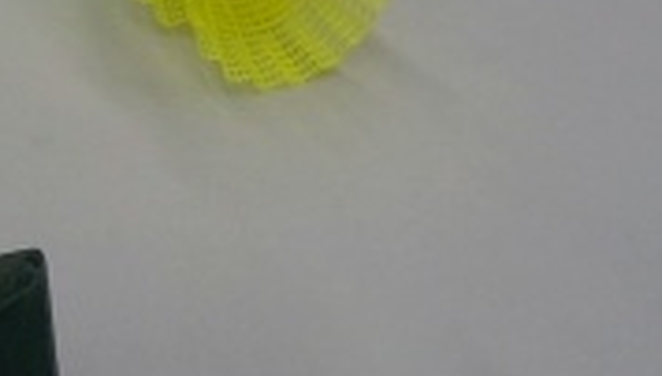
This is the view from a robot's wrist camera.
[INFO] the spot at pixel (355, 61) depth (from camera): 24 centimetres
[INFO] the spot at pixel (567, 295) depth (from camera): 19 centimetres
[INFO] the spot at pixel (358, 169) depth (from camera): 20 centimetres
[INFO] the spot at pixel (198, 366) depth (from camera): 15 centimetres
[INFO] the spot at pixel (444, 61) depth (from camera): 25 centimetres
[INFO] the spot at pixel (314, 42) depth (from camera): 23 centimetres
